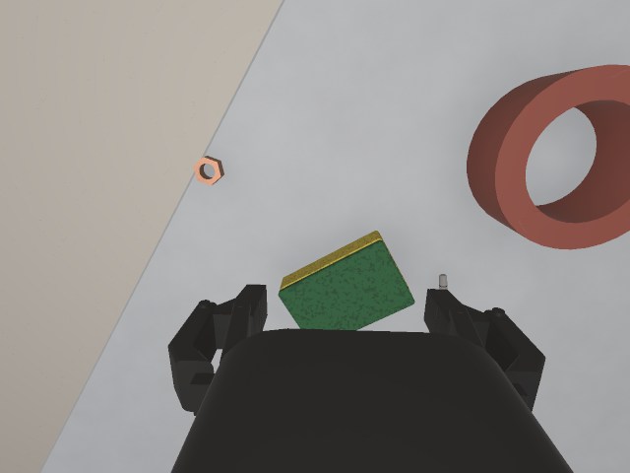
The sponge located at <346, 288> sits 270 mm from the camera.
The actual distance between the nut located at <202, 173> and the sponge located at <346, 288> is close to 144 mm.
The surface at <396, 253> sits 291 mm from the camera.
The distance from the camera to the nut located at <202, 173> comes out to 269 mm.
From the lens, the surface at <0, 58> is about 861 mm away.
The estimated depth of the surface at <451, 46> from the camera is 239 mm.
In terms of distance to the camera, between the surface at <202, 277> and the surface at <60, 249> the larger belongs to the surface at <60, 249>.
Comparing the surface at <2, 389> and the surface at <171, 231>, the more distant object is the surface at <2, 389>.
